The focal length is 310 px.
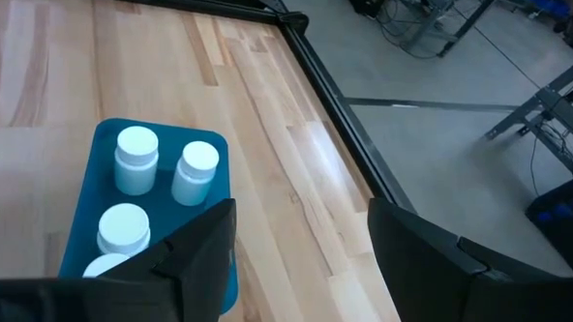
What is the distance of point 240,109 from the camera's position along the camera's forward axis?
1.572ft

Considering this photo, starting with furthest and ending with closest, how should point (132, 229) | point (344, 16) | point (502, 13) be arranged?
point (502, 13) → point (344, 16) → point (132, 229)

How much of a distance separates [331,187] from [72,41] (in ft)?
1.375

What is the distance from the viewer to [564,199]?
198.5cm

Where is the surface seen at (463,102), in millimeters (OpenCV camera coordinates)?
(1645, -541, 2960)

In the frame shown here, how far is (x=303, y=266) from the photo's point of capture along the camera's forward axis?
0.363m

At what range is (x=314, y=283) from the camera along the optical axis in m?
0.355

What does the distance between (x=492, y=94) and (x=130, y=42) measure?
3853 mm

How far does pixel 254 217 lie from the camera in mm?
377

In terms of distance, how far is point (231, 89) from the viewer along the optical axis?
502 mm

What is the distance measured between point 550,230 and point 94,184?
262.3cm

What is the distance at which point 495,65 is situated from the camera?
13.052 ft

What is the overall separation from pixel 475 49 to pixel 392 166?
10.036 ft

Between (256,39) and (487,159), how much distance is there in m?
2.478

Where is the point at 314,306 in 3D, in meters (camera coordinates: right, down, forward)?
(0.030, 0.157, 0.339)

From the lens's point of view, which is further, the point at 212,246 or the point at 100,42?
the point at 100,42

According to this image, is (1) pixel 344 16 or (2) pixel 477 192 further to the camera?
(1) pixel 344 16

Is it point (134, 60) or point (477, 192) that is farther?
point (477, 192)

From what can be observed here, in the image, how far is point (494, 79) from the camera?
12.105 feet

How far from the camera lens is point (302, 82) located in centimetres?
59.0

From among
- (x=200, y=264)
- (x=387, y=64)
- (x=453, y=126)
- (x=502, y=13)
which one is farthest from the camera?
(x=502, y=13)

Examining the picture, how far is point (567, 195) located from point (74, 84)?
2.583 m

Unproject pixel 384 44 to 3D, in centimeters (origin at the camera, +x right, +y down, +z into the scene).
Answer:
(97.2, -115.1, 314.1)
